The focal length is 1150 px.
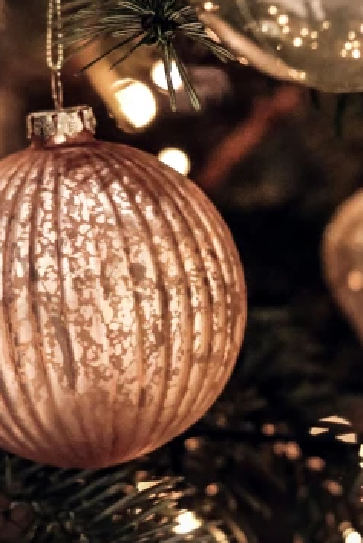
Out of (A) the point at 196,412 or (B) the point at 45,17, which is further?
(B) the point at 45,17

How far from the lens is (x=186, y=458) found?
1.80 ft

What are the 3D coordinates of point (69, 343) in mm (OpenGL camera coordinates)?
(-37, -24, -389)

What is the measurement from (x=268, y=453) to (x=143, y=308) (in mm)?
171

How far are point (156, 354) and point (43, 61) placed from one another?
23cm

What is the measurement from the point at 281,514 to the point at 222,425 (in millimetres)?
81

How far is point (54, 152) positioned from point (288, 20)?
0.55ft

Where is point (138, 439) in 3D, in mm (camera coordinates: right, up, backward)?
(-15, -59, -419)

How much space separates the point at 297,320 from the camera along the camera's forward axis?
58cm

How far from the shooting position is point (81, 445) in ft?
1.36

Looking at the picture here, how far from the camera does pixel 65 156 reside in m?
0.41

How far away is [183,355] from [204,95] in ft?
0.66

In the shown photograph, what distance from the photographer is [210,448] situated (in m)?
0.54

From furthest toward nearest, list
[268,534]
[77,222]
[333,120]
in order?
[268,534] → [333,120] → [77,222]

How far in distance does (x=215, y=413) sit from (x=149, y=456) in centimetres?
4

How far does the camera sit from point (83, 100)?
1.88 ft

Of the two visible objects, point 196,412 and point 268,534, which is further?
point 268,534

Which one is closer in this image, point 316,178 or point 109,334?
point 109,334

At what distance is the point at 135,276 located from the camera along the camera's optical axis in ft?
1.29

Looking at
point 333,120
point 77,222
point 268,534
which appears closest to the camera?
point 77,222

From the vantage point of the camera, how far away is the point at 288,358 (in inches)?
21.4

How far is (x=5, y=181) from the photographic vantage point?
41cm

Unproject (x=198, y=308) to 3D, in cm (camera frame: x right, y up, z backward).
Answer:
(1, -1, -40)
